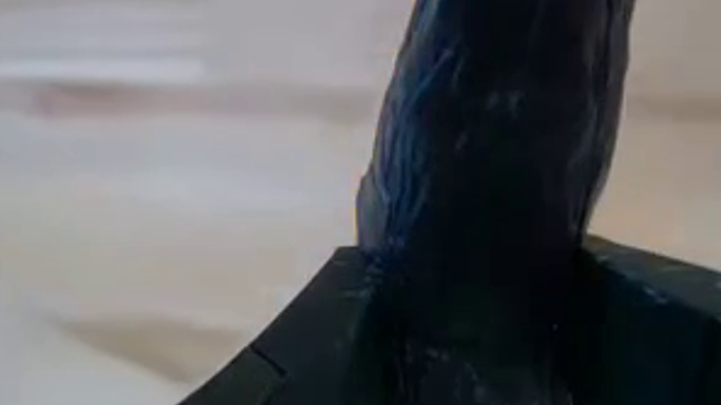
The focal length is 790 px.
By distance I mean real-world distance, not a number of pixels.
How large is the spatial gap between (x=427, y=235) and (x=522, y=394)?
23mm

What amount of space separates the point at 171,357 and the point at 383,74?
150mm

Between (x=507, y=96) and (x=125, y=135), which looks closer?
(x=507, y=96)

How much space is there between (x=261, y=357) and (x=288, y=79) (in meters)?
0.212

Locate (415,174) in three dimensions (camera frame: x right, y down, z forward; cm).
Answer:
(0.6, -0.3, 8.6)

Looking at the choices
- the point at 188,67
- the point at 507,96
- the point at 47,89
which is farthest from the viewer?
the point at 47,89

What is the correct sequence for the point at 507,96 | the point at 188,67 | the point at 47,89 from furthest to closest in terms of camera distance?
the point at 47,89 → the point at 188,67 → the point at 507,96

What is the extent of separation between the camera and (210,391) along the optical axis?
67mm

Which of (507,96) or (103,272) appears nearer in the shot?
(507,96)

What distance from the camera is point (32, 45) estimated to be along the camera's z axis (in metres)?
0.327

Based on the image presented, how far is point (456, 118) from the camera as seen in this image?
8.4 centimetres

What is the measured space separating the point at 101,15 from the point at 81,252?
0.328 feet

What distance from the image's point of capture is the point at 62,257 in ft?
1.132

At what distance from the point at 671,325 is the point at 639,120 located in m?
0.168

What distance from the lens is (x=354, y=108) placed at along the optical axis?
0.267 metres

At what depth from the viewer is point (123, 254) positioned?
1.078 ft

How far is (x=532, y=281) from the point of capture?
9.0 cm

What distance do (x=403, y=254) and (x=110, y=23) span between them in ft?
0.828

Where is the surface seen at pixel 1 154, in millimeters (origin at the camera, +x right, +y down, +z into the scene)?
(-157, -21, 349)

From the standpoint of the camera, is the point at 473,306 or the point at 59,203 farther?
the point at 59,203

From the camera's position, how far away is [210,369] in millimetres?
320

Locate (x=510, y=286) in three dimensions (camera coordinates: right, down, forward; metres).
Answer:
(0.017, 0.009, 0.090)

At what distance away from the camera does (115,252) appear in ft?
1.082
